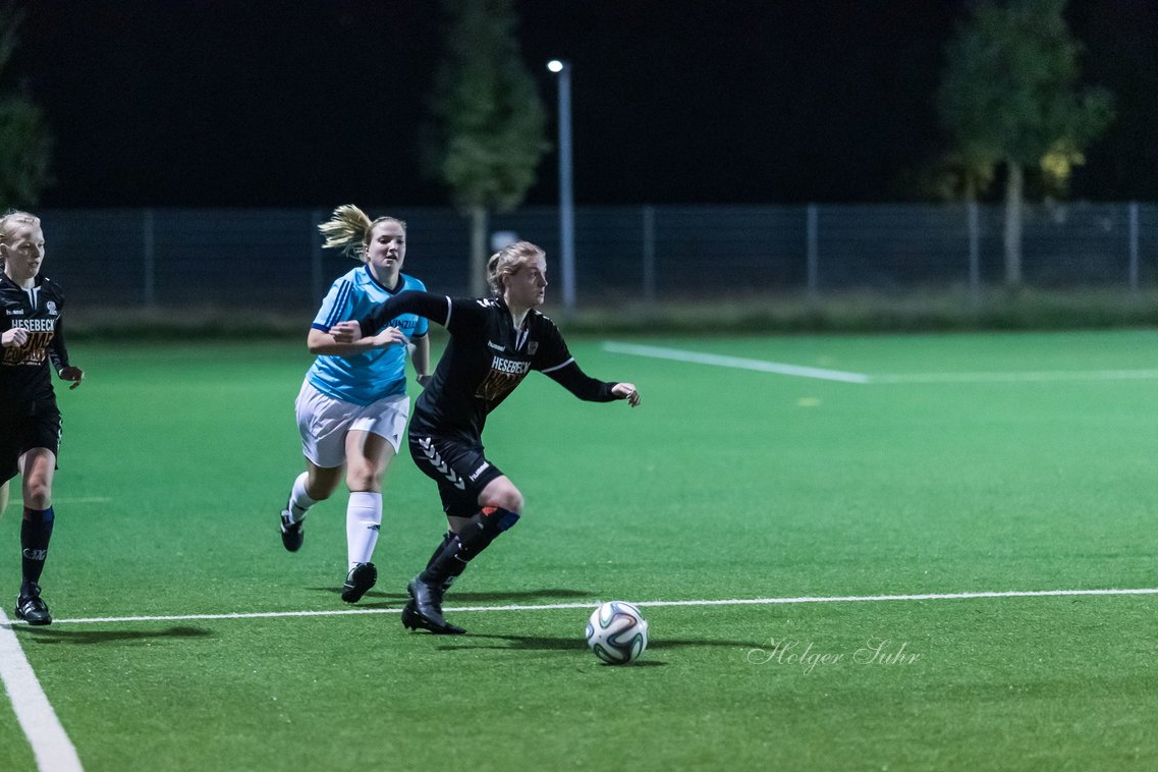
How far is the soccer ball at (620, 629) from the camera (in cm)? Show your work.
Endpoints: (616, 600), (616, 664)
Actual size ≈ 24.4 cm
Size in pixels = 664 − 600 = 64 px
Focal length ≈ 3810 px
Depth = focal length × actual size ÷ size in pixels = 3810 × 24.4 ÷ 64 = 1452.6 cm
